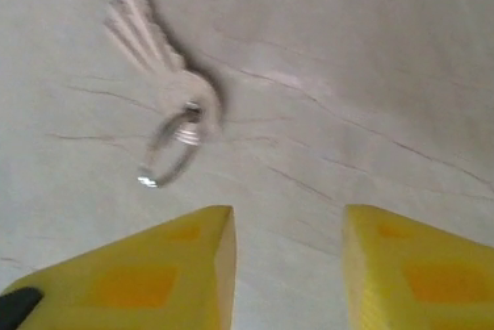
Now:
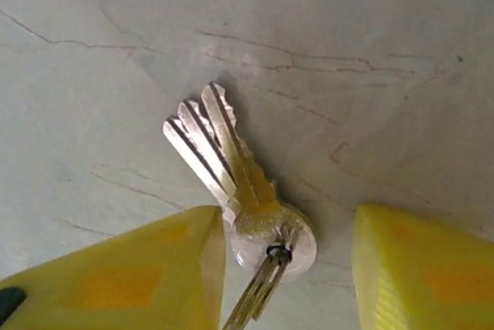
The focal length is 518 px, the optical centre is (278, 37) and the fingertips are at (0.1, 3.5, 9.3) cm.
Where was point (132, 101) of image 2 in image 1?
[82, 15]
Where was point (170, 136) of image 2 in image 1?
[109, 34]
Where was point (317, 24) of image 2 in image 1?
out of view
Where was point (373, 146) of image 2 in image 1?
[241, 11]
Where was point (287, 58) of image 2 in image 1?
out of view
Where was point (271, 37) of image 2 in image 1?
out of view
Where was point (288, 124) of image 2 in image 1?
[184, 7]
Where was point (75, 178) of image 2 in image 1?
[54, 93]
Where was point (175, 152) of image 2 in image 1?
[115, 48]
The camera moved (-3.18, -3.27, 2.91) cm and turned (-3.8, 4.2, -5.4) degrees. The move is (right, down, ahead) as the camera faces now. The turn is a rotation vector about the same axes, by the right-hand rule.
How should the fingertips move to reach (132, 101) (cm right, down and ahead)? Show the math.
Same point in image 1: (82, 15)
Lens distortion: small
Corrected for the turn = (82, 15) rotated by (3.8, -4.2, 5.4) degrees = (41, -42)
Parallax in y = -42 - 101 = -143 px
Pixels from centre = -42 - 37 = -79 px
Depth = (focal length * move down - pixels from centre * move ahead) / parallax = (518 * (-3.27) - (-79) * 2.91) / (-143) = (-1693.86 - (-229.89)) / (-143) = -1463.97 / (-143) = 10.2 cm
Right of the camera = (x - centre x) * depth / focal length = (132 - 278) * 10.2 / 518 = -2.9 cm
Down from the camera = (y - centre y) * depth / focal length = (101 - 37) * 10.2 / 518 = 1.3 cm
From the fingertips = (right, down, depth) - fingertips = (-2.9, 1.3, 10.2) - (0.1, 3.5, 9.3) = (-3.0, -2.2, 0.9) cm
If I closed now, would that point be between the fingertips? no
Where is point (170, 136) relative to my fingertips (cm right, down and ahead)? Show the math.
Same point in image 1: (109, 34)
Lens distortion: small
Corrected for the turn = (109, 34) rotated by (3.8, -4.2, 5.4) degrees = (68, -19)
Parallax in y = -19 - 136 = -155 px
Pixels from centre = -19 - 37 = -56 px
Depth = (focal length * move down - pixels from centre * move ahead) / parallax = (518 * (-3.27) - (-56) * 2.91) / (-155) = (-1693.86 - (-162.96)) / (-155) = -1530.9 / (-155) = 9.9 cm
Right of the camera = (x - centre x) * depth / focal length = (170 - 278) * 9.9 / 518 = -2.1 cm
Down from the camera = (y - centre y) * depth / focal length = (136 - 37) * 9.9 / 518 = 1.9 cm
From the fingertips = (right, down, depth) - fingertips = (-2.1, 1.9, 9.9) - (0.1, 3.5, 9.3) = (-2.2, -1.6, 0.6) cm
If I closed now, would that point be between the fingertips? maybe
